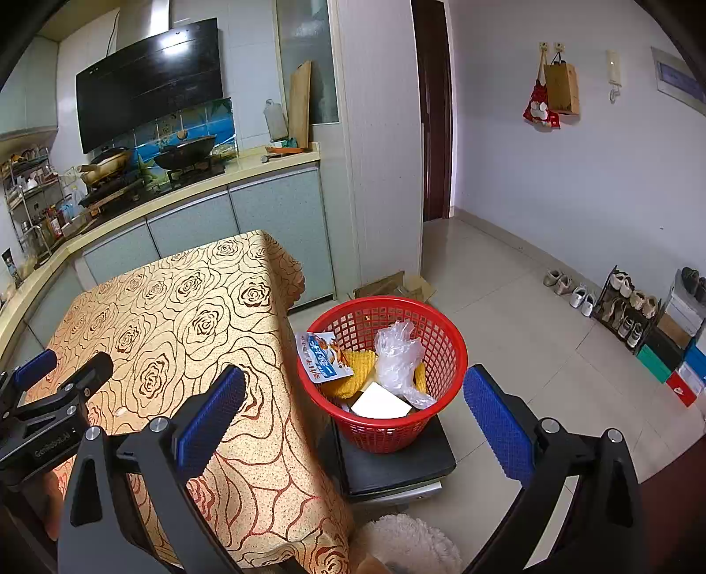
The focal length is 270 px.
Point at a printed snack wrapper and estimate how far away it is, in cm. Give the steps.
Position in the image: (322, 357)
Edges: (310, 333), (334, 379)
Apparent size = √((334 − 310)² + (379 − 333)²) = 52 px
Actual size ≈ 6.7 cm
Depth = focal length × actual size ÷ apparent size = 270 × 6.7 ÷ 52 = 34.8 cm
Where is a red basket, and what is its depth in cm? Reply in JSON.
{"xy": [356, 319], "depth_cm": 40.7}
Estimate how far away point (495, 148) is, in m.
1.587
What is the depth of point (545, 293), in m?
1.347
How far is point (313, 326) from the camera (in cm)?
36.3
